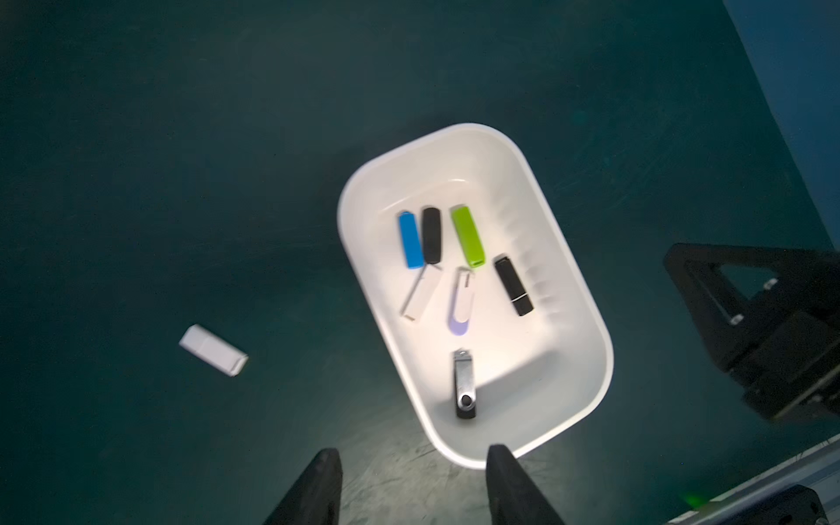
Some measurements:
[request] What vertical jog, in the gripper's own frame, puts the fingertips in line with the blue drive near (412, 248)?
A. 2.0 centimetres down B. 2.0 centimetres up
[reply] A
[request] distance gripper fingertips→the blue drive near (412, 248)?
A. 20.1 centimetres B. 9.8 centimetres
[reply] A
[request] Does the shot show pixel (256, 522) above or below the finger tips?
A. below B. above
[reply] A
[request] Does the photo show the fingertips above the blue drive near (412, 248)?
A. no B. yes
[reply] A
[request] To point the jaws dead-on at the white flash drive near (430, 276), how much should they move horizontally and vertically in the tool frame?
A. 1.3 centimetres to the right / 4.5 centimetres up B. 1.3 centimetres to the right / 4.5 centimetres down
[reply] B
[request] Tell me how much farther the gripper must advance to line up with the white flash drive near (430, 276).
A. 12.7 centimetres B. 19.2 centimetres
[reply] B
